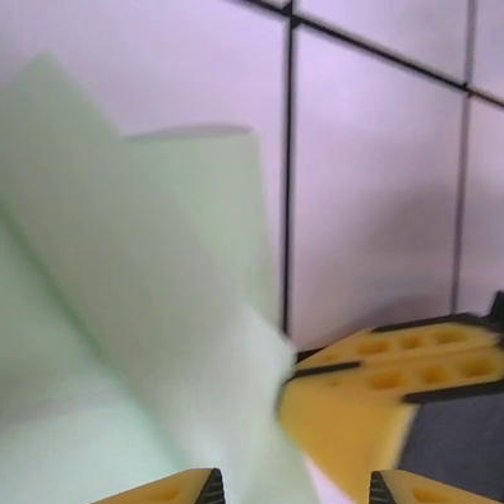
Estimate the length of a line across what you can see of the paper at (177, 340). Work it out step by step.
True size ≈ 3.9 cm
Endpoints: (124, 378), (241, 297)
Apparent size = √((241 - 124)² + (378 - 297)²) = 142 px
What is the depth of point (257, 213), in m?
0.142
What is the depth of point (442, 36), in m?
0.192
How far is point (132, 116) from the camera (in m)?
0.114
